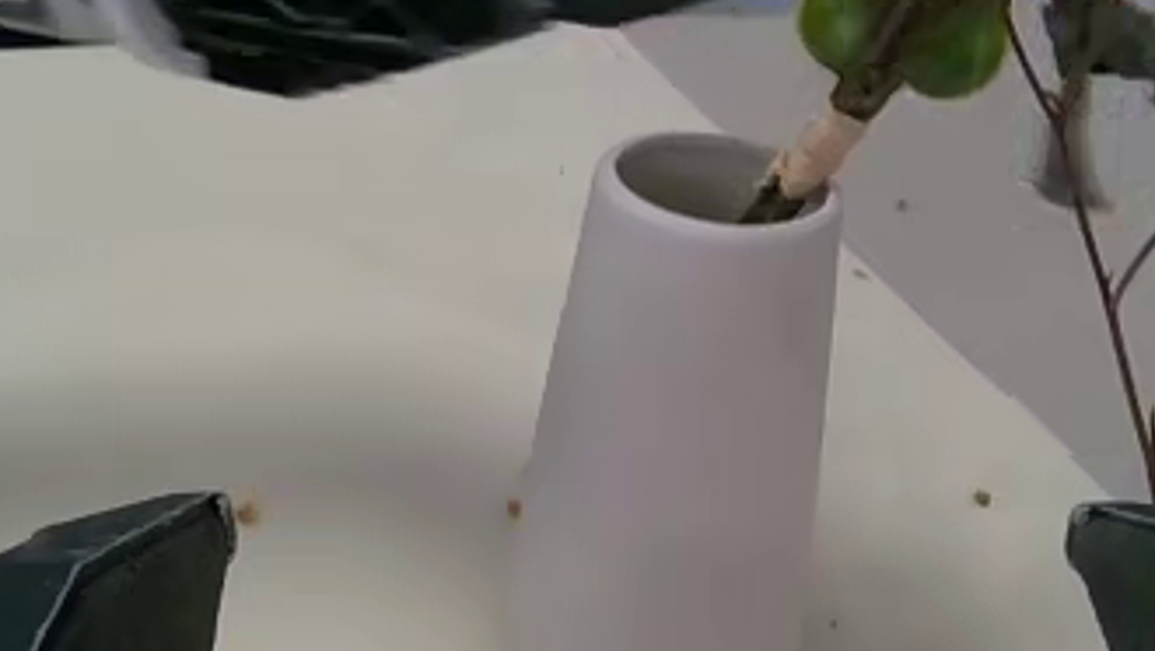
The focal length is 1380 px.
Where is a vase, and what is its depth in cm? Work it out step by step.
Position in the image: (659, 547)
Edge pixels: (540, 410), (820, 457)
Apparent size = √((820 − 540)² + (457 − 410)²) = 284 px
Real size ≈ 6.8 cm
Distance = focal length × real size / apparent size = 1380 × 6.8 / 284 = 33.0 cm
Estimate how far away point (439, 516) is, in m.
0.422
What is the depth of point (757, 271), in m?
0.294
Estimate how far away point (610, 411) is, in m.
0.311
